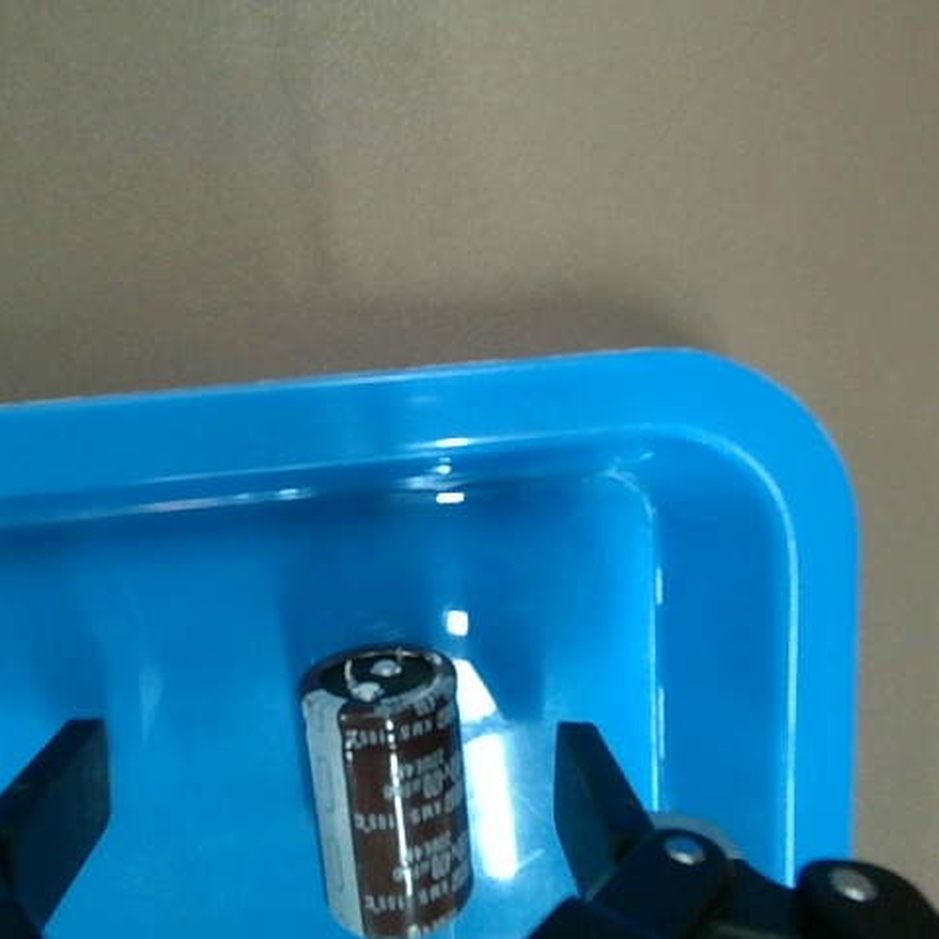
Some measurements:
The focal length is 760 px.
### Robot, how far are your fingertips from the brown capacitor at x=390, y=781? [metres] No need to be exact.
about 0.04m

